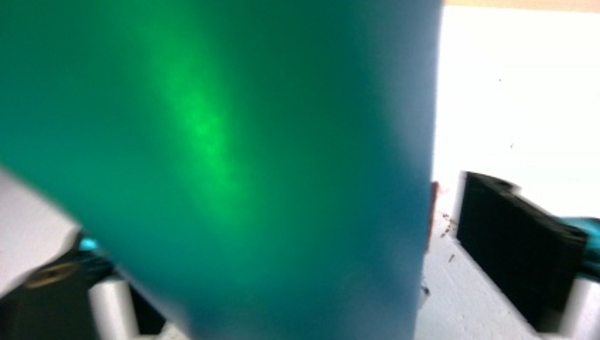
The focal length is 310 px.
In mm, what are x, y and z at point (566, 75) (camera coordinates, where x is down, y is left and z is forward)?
(-67, -191, 219)

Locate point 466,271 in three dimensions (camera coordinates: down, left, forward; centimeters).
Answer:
(4.7, -7.7, 14.2)

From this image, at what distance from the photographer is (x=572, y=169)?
0.17 meters

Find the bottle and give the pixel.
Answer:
[234,155]

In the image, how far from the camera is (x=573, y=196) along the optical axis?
156 mm

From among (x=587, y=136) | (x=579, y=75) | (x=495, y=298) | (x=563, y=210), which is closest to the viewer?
(x=495, y=298)

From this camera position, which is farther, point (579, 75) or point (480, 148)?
point (579, 75)

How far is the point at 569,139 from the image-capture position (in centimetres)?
18.1

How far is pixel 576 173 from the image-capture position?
165mm

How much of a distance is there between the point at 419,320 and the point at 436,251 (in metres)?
0.04

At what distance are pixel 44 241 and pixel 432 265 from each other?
0.814 ft

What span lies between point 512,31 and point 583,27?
0.05 metres

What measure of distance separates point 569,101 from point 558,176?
2.80 inches

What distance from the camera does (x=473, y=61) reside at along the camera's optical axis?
25.3cm

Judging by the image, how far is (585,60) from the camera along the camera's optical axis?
0.741ft

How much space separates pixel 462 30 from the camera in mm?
292

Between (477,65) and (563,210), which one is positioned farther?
(477,65)

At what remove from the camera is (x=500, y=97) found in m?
0.22
